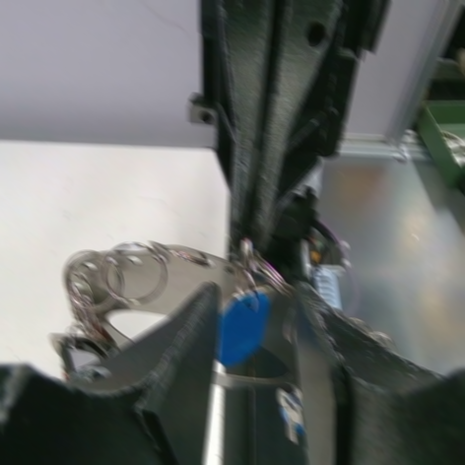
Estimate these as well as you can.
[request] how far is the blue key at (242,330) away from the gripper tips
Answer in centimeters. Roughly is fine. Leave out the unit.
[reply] 3
